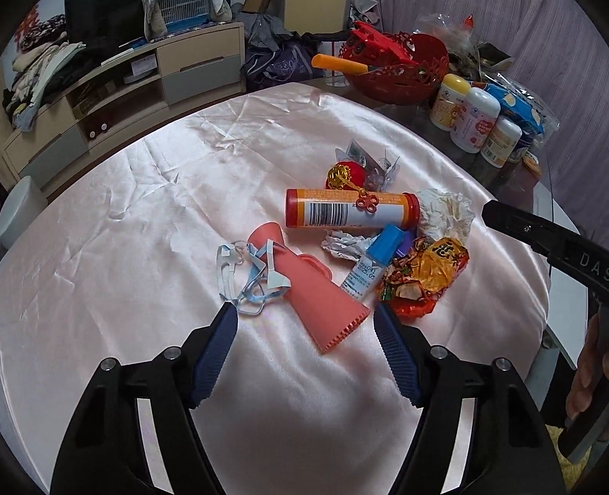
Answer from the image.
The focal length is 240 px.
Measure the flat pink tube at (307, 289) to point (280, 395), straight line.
Approx. 2.7 inches.

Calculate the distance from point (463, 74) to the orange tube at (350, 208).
Approx. 17.8 inches.

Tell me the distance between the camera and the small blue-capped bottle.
Approx. 5.8 inches.

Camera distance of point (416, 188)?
Approx. 8.9 inches.

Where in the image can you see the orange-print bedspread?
Not in frame.

